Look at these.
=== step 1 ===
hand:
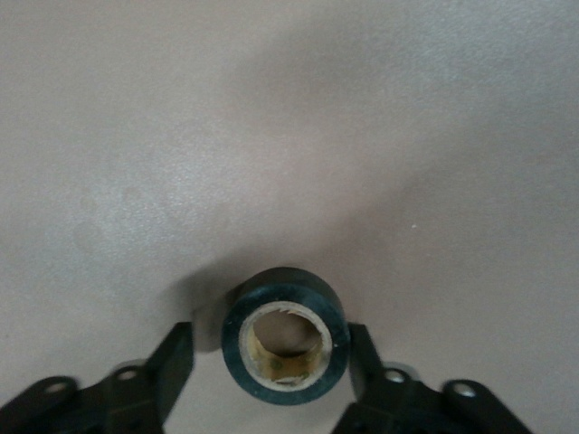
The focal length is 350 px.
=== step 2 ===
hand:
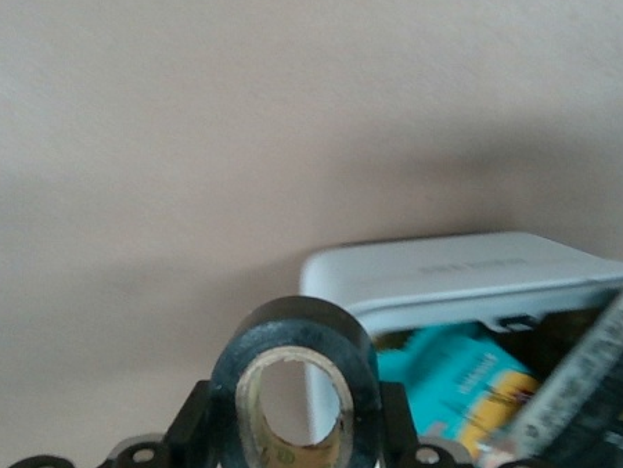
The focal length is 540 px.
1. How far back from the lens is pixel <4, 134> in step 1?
137 millimetres
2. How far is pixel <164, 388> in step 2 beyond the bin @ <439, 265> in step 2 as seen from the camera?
63 millimetres
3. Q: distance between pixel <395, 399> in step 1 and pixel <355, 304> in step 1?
51 millimetres
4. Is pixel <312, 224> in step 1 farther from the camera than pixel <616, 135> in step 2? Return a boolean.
False
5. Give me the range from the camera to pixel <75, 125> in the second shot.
278 millimetres
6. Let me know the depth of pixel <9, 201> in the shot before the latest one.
143 millimetres
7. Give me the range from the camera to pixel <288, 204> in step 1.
140 millimetres
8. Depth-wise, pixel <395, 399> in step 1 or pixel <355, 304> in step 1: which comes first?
Pixel <395, 399> in step 1
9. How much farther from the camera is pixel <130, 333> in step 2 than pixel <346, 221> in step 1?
163 millimetres
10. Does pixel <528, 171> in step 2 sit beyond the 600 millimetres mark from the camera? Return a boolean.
False
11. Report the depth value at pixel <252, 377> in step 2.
145 millimetres
